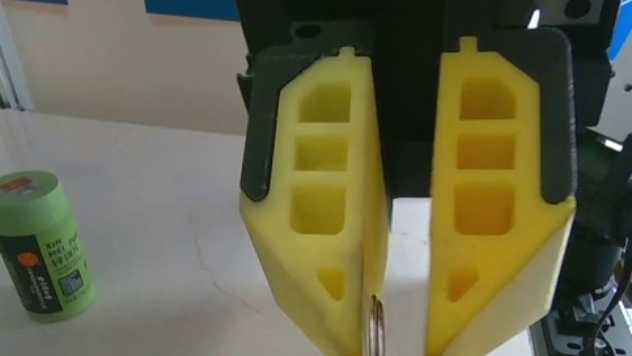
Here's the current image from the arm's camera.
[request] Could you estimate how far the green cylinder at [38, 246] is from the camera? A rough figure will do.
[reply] 36 cm
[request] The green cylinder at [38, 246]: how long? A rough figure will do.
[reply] 12 cm
